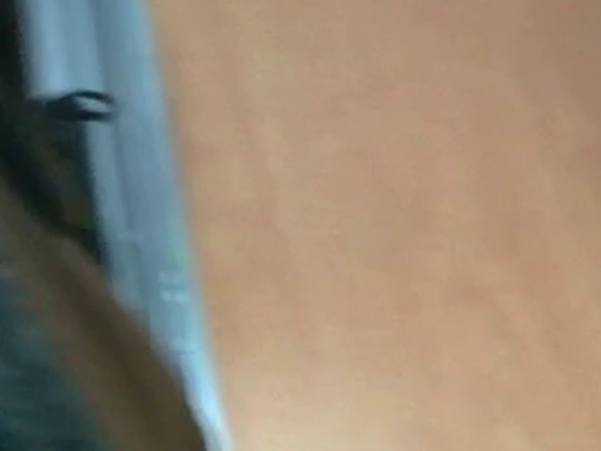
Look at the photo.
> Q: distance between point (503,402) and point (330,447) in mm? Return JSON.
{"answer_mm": 90}
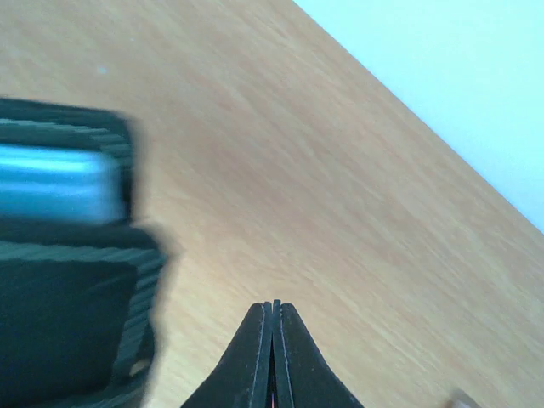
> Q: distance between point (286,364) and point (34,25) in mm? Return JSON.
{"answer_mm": 498}
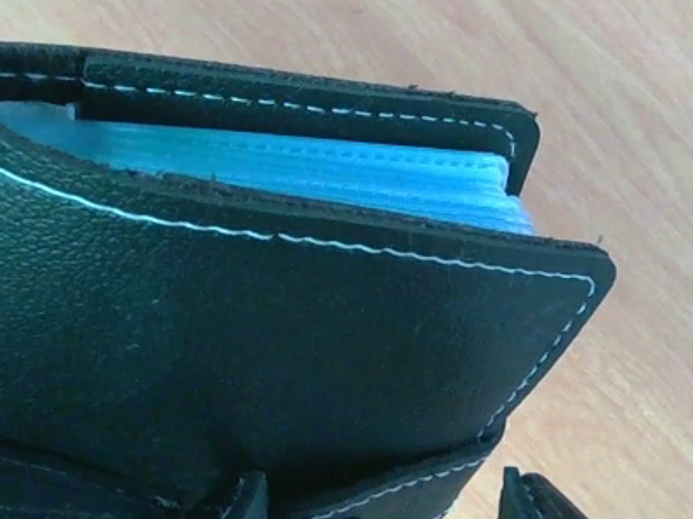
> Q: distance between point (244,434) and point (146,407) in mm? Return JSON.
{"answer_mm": 13}
